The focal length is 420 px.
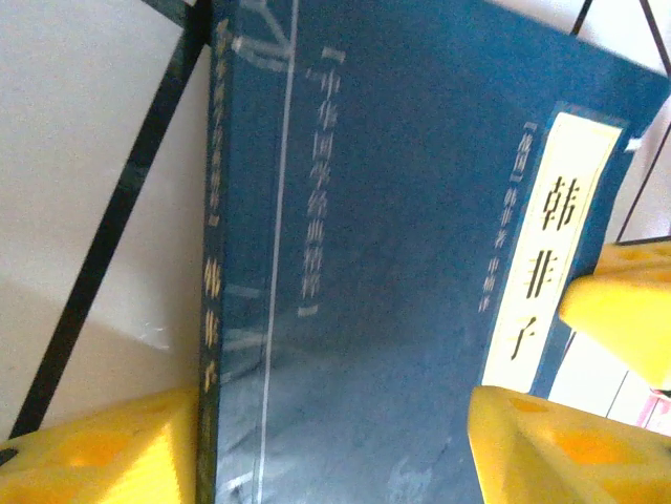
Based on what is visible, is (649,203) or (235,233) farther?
(649,203)

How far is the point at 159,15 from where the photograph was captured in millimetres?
66

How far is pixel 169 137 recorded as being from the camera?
0.072 meters

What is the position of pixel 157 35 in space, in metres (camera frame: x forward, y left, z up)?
(0.066, 0.028, 0.035)

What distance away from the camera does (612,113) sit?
0.388 feet

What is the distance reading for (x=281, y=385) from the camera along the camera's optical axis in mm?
83

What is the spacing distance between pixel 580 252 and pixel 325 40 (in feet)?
0.366

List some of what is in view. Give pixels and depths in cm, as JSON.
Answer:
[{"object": "book", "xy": [398, 263], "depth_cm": 9.0}]

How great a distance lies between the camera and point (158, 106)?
6.9 cm

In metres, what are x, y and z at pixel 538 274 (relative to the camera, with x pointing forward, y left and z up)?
(0.125, -0.062, -0.006)

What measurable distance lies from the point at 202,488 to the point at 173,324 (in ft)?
0.113

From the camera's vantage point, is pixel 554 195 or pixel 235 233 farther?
pixel 554 195

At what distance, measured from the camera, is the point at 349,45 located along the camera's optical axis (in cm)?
7.0

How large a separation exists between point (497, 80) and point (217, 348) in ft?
0.264

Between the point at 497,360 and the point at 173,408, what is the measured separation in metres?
0.092

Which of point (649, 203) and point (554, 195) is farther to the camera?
point (649, 203)

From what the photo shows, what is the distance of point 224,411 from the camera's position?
76 mm

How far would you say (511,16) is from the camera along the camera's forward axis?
87 mm
